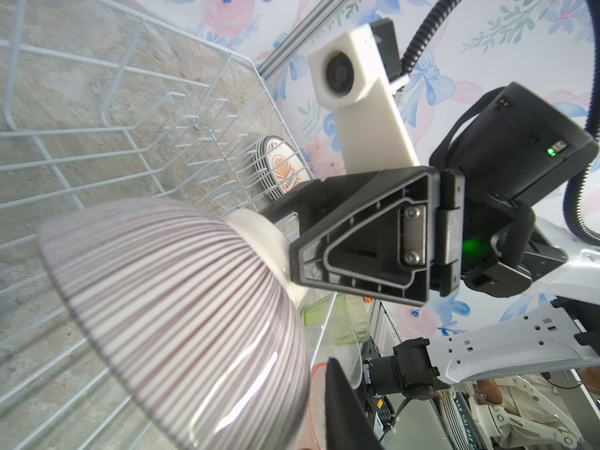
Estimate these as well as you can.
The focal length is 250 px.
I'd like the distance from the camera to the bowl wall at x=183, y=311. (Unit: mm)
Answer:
54 mm.
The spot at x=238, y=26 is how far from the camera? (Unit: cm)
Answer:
60.0 cm.
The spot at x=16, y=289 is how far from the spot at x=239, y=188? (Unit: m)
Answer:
0.301 m.
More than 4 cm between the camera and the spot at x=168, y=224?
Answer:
Yes.
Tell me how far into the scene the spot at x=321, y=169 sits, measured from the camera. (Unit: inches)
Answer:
31.6 in.
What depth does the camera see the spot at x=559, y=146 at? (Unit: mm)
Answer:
156 mm.
